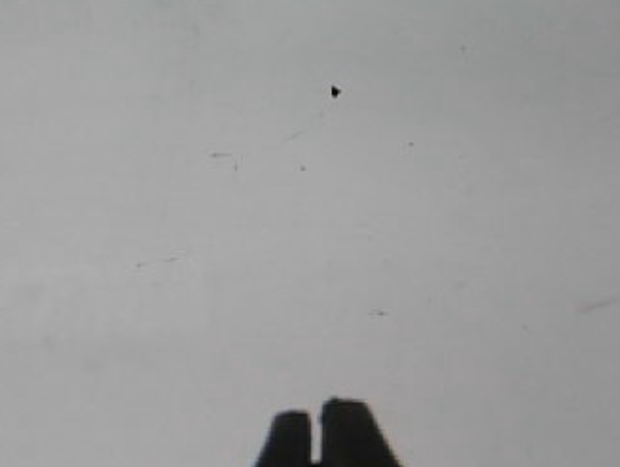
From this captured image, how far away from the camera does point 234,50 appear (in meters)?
0.410

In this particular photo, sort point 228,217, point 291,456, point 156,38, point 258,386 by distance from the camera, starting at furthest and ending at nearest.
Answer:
point 156,38 > point 228,217 > point 258,386 > point 291,456

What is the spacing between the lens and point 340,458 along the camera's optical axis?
9.8 cm

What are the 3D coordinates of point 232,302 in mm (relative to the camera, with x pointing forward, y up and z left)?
(362, -27, 30)

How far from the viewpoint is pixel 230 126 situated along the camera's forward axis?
0.394 metres

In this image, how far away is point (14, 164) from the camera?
0.386 meters

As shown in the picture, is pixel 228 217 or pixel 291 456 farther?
pixel 228 217

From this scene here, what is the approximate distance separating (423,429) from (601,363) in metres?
0.073

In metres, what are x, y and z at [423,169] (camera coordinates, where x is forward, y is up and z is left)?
(0.387, 0.026, -0.047)

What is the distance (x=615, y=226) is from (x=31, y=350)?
23.4cm

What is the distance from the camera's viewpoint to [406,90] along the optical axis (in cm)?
40.3

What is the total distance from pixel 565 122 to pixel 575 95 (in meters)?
0.014

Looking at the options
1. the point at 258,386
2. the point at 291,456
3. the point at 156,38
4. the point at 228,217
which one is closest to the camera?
the point at 291,456

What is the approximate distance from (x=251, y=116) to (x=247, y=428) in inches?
5.19

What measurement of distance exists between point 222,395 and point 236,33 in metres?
0.163

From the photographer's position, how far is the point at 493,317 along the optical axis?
1.185 ft

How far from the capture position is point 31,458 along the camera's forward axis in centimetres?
33.8

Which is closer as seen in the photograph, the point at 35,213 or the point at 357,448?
the point at 357,448

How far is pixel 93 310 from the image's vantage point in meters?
0.360

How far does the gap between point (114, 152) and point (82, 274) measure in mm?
55

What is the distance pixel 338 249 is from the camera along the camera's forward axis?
372 mm

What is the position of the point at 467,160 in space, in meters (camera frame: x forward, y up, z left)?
(0.389, 0.030, -0.066)

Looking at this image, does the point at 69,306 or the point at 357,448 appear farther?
the point at 69,306
